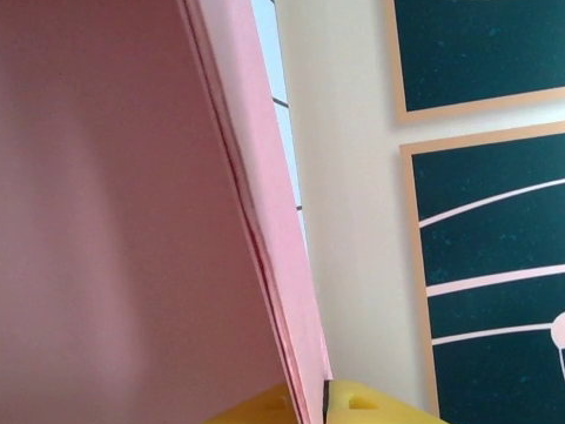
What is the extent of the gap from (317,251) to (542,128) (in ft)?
0.833

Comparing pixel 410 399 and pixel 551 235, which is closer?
pixel 551 235

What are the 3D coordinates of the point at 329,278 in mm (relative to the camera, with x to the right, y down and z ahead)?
(51, 73, 500)

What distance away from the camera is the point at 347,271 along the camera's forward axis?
1.628 ft

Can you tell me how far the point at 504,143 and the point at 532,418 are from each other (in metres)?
0.286

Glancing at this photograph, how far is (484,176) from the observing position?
1.485 feet

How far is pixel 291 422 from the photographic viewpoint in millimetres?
72

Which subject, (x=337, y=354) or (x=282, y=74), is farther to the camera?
(x=337, y=354)

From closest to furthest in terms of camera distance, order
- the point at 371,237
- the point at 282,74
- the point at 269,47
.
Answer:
the point at 269,47
the point at 282,74
the point at 371,237

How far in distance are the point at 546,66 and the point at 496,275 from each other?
0.678 feet

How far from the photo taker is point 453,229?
464mm

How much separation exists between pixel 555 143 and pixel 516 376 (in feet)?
0.781

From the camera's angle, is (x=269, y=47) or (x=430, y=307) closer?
(x=269, y=47)

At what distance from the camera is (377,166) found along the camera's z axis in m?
0.481

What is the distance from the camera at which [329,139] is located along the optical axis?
49.1 cm

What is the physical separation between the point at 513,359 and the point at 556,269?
0.337ft

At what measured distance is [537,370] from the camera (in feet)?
1.476

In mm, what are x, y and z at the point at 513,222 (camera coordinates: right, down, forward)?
(230, 10, 447)

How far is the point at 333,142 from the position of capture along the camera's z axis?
491 mm

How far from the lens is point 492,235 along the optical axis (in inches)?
17.87

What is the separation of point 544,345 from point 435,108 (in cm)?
26.5

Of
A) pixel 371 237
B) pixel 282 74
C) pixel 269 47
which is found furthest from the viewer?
pixel 371 237

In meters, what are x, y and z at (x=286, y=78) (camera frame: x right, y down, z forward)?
(0.004, -0.134, 0.474)
